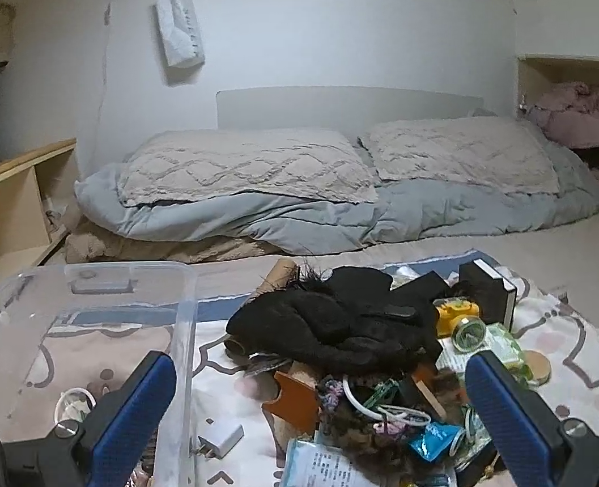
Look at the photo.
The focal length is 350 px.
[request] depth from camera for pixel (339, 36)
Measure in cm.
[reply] 110.0
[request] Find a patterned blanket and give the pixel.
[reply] (592, 359)
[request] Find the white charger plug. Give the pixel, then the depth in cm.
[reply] (222, 439), 34.5 cm
